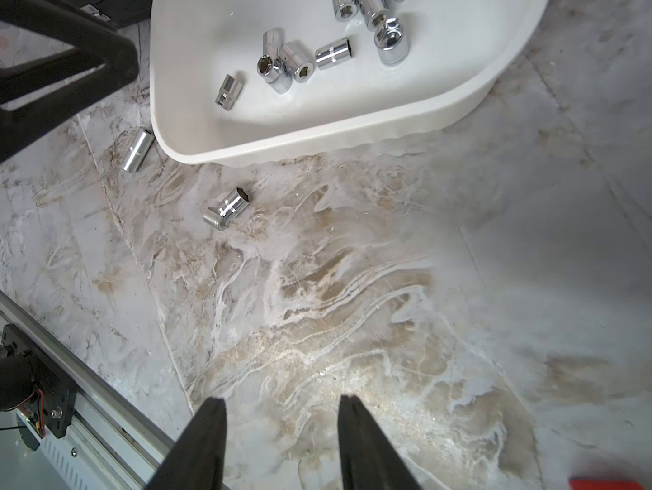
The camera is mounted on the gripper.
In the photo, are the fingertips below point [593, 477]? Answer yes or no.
no
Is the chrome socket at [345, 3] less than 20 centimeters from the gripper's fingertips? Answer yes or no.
no
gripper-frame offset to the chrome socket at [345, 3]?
4.3 centimeters right, 13.1 centimeters up and 20.5 centimeters forward
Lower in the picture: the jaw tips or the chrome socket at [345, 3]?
the jaw tips
